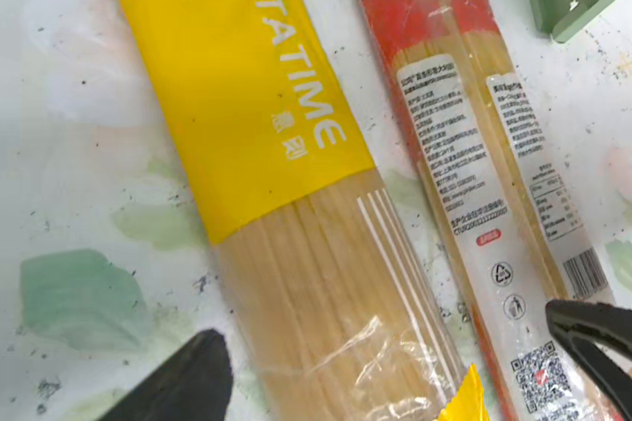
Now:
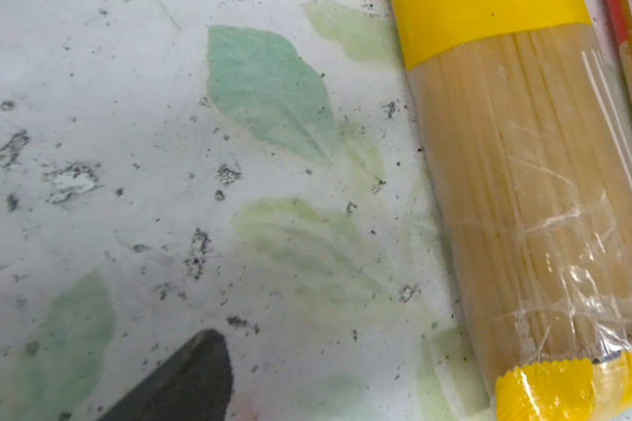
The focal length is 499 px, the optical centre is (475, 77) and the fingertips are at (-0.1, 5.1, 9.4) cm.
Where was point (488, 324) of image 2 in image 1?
out of view
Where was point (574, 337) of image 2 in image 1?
out of view
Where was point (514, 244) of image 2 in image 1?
[305, 382]
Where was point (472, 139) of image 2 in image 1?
[263, 301]
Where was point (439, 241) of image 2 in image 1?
[256, 387]
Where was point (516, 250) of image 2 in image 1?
[307, 386]
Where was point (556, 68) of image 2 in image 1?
[334, 220]
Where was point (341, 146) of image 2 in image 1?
[156, 330]
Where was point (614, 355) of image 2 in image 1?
out of view
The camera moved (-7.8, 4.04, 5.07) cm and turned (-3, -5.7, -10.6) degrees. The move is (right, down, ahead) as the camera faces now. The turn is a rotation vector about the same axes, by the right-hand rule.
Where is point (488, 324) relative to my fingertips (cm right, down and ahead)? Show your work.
Match in image 1: out of view, so can't triangulate
Depth by eye ≈ 15.9 cm
Right of the camera ≈ 0.4 cm
Down from the camera ≈ 7.4 cm
From the fingertips = (right, down, depth) - fingertips = (0.4, 7.4, 15.9) - (-0.1, 5.1, 9.4) = (0.5, 2.3, 6.5) cm
Between the fingers? no
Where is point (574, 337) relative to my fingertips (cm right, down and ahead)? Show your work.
Match in image 1: out of view, so can't triangulate
Depth by eye ≈ 15.2 cm
Right of the camera ≈ 3.1 cm
Down from the camera ≈ 7.4 cm
From the fingertips = (right, down, depth) - fingertips = (3.1, 7.4, 15.2) - (-0.1, 5.1, 9.4) = (3.2, 2.3, 5.8) cm
Between the fingers? no
